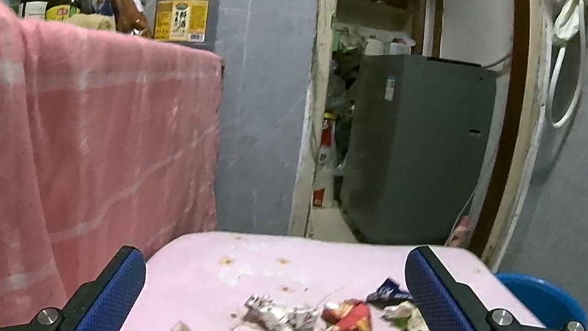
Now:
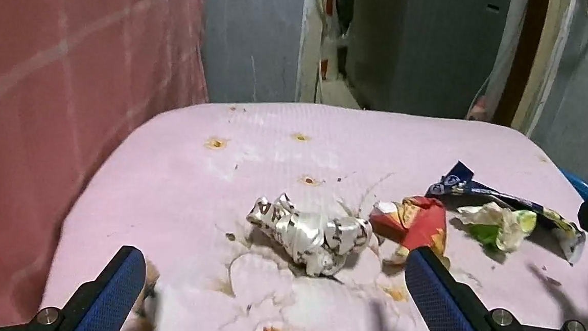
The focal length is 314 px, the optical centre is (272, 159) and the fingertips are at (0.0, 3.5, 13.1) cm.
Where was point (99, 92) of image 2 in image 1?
[147, 216]
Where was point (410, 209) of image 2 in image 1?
[347, 306]
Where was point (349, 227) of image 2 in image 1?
[302, 312]
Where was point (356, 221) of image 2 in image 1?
[306, 310]
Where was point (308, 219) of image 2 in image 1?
[280, 307]
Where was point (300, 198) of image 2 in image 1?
[278, 298]
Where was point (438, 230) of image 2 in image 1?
[362, 318]
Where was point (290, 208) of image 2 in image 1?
[270, 301]
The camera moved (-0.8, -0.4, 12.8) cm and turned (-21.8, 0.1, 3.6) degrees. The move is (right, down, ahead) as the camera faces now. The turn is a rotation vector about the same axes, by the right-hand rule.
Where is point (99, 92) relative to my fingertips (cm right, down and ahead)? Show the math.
Match in image 1: (147, 216)
Lens distortion: too large to triangulate
Estimated depth ≈ 22.3 cm
Right of the camera ≈ -14.0 cm
Down from the camera ≈ -5.4 cm
From the fingertips = (right, down, depth) - fingertips = (-14.0, -5.4, 22.3) - (0.0, 3.5, 13.1) = (-14.0, -8.9, 9.2) cm
Between the fingers? no
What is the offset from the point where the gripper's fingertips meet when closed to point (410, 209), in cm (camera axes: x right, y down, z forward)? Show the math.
Match in image 1: (347, 306)
Lens distortion: noticeable, but triangulation still works here
Corrected for the turn = (347, 306) rotated by (21.8, -0.1, -3.6) degrees = (344, 173)
Shift in x = 344 - 410 = -66 px
Pixels from centre = 344 - 272 = 72 px
Depth = (focal length * move right - pixels from centre * move ahead) / shift = (314 * (-0.8) - 72 * 12.8) / (-66) = (-251.2 - 921.6) / (-66) = -1172.8 / (-66) = 17.8 cm
Right of the camera ≈ 8.4 cm
Down from the camera ≈ 3.1 cm
From the fingertips = (right, down, depth) - fingertips = (8.4, 3.1, 17.8) - (0.0, 3.5, 13.1) = (8.4, -0.4, 4.7) cm
Between the fingers? no
